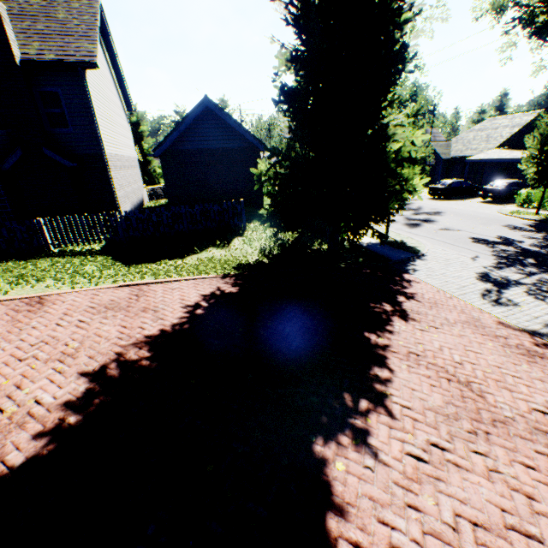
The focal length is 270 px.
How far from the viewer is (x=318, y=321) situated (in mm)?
6797

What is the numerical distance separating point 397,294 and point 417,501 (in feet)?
20.6

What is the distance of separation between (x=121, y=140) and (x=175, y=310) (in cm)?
1504

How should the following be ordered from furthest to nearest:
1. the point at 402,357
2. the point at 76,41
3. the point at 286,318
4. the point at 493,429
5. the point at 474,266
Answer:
the point at 76,41, the point at 474,266, the point at 286,318, the point at 402,357, the point at 493,429

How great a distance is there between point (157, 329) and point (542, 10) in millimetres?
27622

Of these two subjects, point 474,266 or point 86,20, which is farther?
point 86,20

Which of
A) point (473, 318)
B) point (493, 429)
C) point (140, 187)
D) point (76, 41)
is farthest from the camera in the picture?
point (140, 187)

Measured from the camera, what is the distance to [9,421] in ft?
12.7

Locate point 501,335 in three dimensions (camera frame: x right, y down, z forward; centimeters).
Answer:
(554, 149, 668)

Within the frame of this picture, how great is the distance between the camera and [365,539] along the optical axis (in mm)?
2771

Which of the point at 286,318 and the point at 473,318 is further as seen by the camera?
the point at 473,318

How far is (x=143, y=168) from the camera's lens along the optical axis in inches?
1438

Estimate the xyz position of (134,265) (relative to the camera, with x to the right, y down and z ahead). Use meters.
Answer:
(-5.18, -0.33, 10.14)

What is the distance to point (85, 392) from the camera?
4.39 metres

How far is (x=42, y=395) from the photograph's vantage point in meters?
4.32

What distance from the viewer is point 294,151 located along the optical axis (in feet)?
87.2

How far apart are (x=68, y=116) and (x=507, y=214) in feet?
84.0

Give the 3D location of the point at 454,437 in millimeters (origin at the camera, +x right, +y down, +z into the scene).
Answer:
(2595, 2349, 3945)

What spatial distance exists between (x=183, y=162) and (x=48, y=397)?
40.8ft

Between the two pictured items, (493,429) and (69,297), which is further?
(69,297)

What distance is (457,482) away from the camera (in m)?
3.35

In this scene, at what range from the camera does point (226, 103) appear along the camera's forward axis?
36.3 meters

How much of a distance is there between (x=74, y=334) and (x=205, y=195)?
1060 cm
